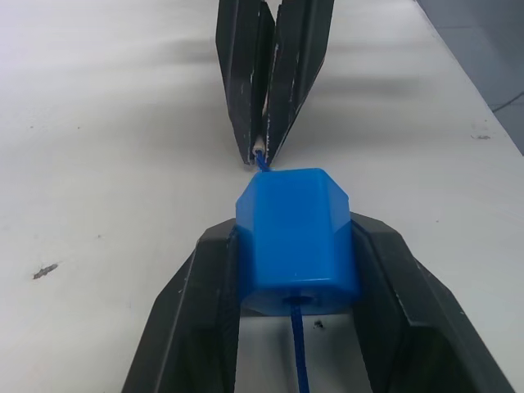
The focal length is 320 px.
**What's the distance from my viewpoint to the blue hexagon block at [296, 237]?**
7.5 centimeters, roughly.

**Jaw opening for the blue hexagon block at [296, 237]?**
Close to 2.8 centimeters.

